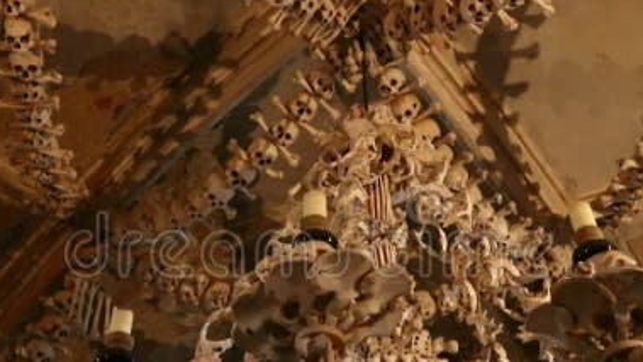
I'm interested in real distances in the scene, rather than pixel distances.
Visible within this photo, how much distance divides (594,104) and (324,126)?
95cm

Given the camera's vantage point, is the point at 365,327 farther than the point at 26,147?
No

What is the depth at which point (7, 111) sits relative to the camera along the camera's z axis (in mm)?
4557

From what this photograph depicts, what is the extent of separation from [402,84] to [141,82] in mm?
1052

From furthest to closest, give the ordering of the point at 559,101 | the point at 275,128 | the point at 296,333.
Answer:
the point at 559,101, the point at 275,128, the point at 296,333

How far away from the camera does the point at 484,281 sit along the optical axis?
3.81 metres

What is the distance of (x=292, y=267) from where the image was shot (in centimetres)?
258

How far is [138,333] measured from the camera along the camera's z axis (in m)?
5.01

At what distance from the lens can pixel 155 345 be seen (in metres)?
5.07

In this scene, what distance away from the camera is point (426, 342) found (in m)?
3.58

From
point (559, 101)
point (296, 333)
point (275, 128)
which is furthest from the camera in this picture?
point (559, 101)

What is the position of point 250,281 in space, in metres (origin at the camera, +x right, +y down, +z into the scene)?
(-0.14, 0.20, 2.74)

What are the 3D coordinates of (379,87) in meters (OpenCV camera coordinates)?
(0.16, -0.27, 3.96)

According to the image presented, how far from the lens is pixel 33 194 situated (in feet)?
15.0

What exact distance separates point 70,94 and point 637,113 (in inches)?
74.1

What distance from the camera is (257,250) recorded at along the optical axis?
4819mm

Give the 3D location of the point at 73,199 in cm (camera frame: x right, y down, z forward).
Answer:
(-80, 6, 446)

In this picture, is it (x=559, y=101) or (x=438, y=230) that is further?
(x=559, y=101)

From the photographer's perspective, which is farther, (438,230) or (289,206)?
(289,206)

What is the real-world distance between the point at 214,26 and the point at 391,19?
0.74 m

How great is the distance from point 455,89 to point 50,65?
1.31m

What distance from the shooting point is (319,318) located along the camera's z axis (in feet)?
8.52

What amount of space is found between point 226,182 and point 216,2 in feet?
2.17
